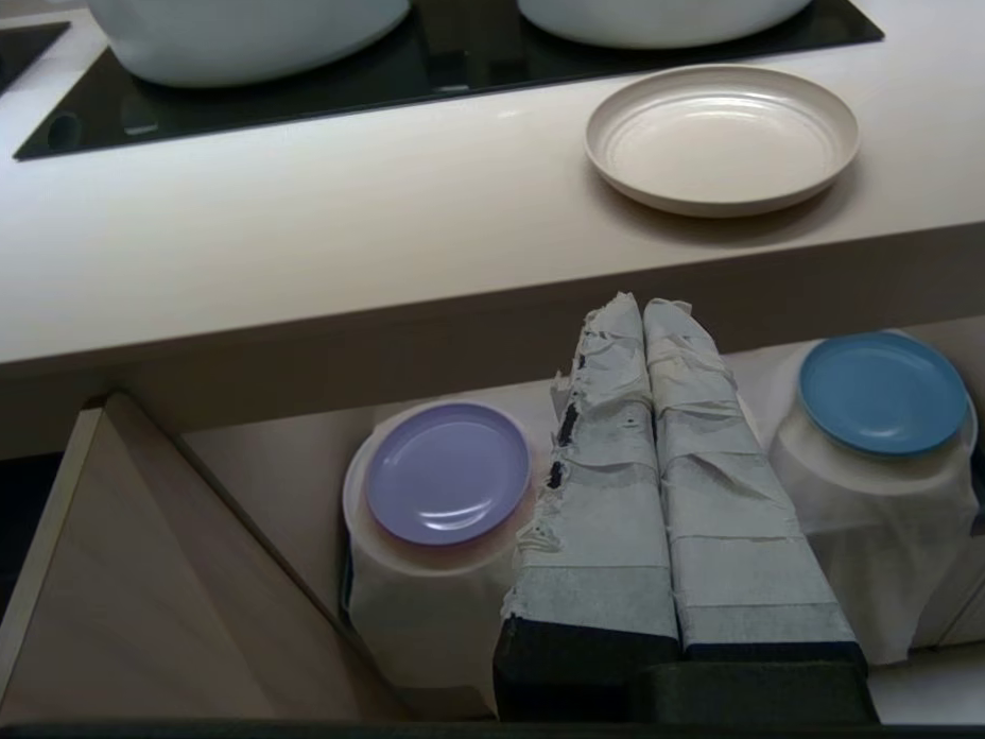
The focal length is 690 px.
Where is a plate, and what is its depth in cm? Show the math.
Position in the image: (721, 137)
Edge pixels: (585, 142), (859, 142)
Size in pixels = 859 - 585 = 274 px
True size ≈ 20.0 cm
Depth = focal length × true size / size in pixels = 690 × 20.0 / 274 = 50.4 cm
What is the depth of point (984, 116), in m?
0.539
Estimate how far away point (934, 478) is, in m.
0.792
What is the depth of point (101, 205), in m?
0.557
